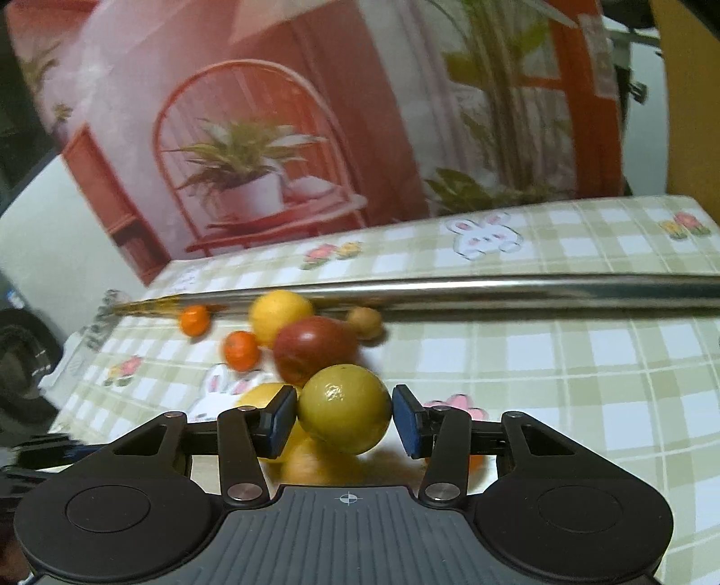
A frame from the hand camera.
front-most of point (215, 85), point (75, 394)	point (75, 394)
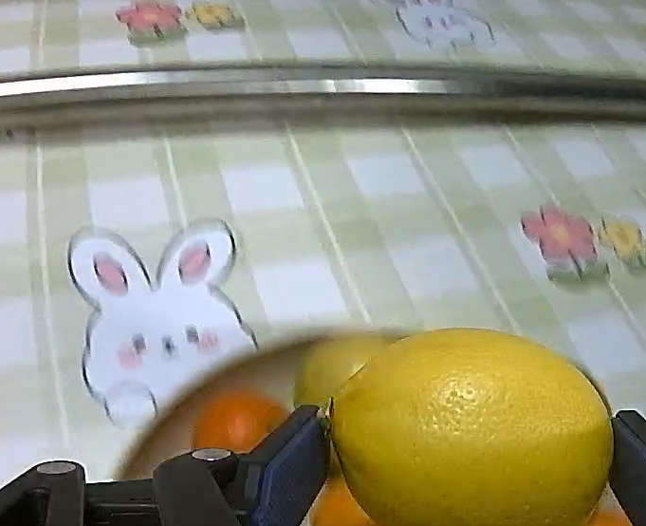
front-most of point (546, 391), point (388, 188)	point (546, 391)
